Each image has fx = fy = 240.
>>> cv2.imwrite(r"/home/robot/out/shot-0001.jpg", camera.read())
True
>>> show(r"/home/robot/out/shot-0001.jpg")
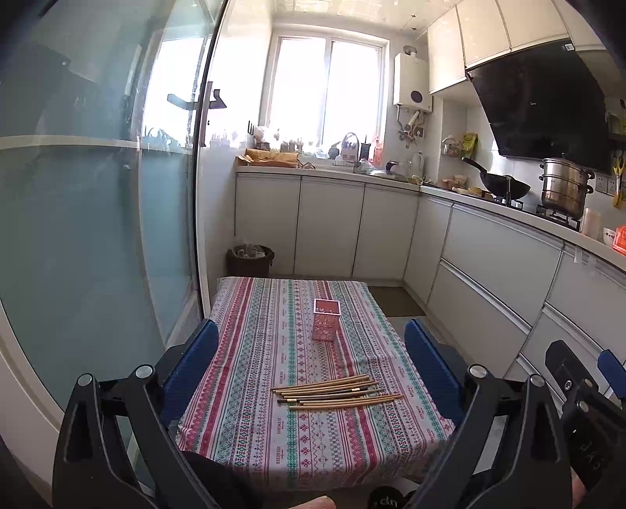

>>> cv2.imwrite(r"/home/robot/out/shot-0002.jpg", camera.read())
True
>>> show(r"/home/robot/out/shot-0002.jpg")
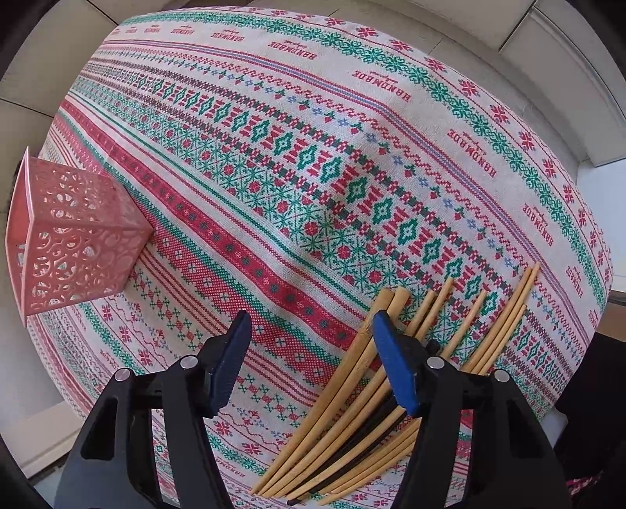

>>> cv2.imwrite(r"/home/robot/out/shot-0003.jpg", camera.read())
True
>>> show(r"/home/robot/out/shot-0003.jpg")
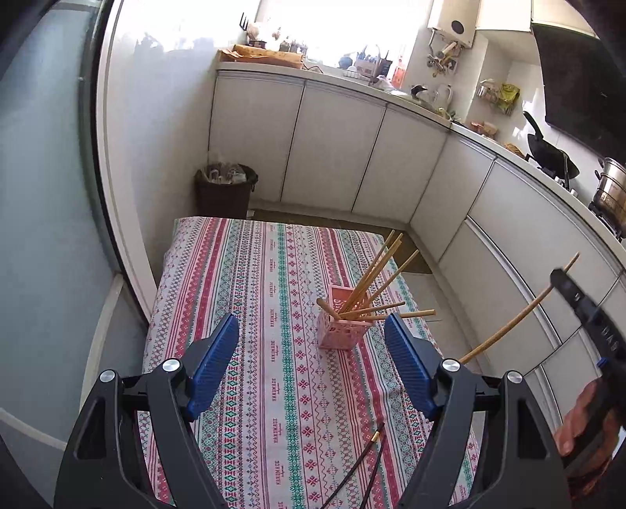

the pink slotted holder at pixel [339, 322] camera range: 35.9 cm
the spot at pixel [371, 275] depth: 39.3 cm
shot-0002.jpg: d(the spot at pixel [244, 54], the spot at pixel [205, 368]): 19.9 cm
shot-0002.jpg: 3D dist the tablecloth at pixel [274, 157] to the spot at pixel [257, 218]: 3.7 cm
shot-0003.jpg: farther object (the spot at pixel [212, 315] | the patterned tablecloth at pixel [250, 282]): the patterned tablecloth at pixel [250, 282]
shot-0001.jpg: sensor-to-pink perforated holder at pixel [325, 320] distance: 64.5 cm
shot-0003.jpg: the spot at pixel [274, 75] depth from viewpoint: 81.3 cm
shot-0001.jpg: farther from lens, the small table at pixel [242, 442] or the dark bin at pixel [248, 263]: the dark bin
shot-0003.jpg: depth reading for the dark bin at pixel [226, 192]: 89.2 cm
